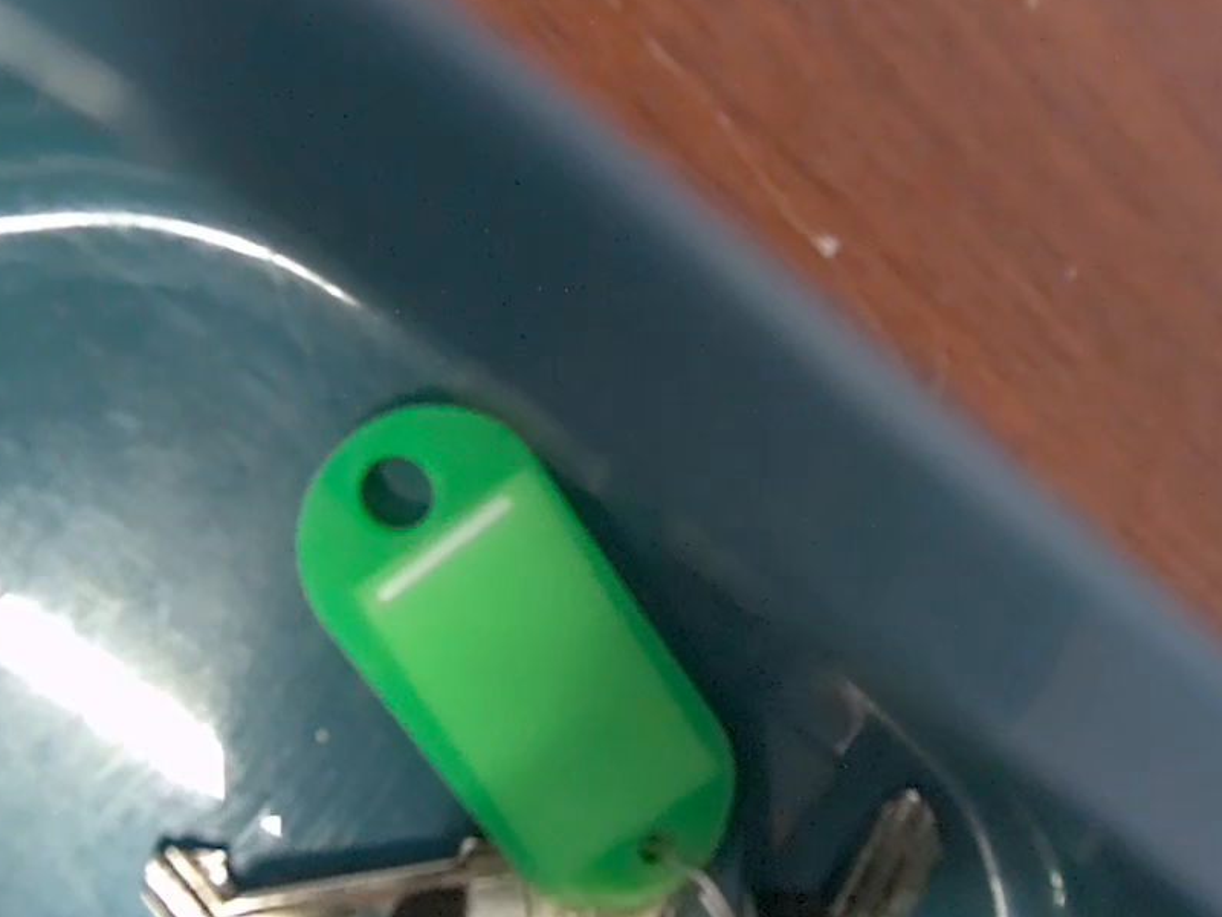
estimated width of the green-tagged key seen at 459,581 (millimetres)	23
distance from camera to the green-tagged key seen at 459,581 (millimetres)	91
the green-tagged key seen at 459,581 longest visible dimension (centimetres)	5.1
